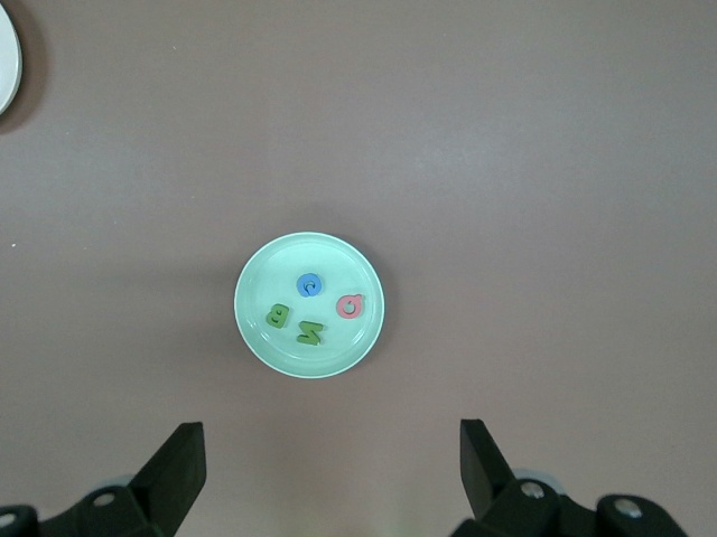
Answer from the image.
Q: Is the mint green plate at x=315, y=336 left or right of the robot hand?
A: left
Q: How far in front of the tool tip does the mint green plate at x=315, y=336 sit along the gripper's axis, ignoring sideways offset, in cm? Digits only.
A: 42.6
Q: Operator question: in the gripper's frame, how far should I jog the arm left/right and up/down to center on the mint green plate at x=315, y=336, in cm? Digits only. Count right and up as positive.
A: -4.8, -8.1
